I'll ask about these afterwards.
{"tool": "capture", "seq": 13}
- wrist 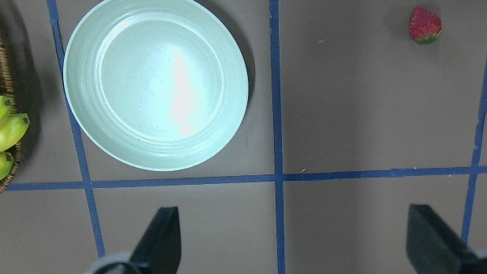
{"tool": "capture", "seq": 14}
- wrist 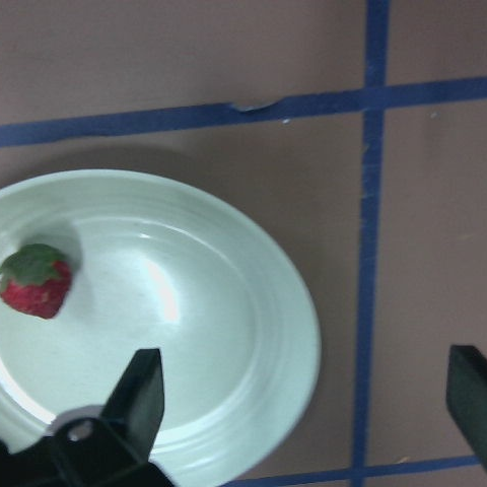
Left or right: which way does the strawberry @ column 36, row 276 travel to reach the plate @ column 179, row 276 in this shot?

Right.

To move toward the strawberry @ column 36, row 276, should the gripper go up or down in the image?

Up.

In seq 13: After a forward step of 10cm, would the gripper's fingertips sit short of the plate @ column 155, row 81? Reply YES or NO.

YES.

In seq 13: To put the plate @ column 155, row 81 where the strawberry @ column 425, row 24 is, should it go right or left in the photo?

Right.

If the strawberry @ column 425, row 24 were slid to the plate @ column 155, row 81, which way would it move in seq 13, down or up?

Down.

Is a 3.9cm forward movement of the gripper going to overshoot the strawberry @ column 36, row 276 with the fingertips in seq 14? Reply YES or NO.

NO.

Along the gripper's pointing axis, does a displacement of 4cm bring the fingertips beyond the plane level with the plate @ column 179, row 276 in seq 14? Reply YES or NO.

NO.

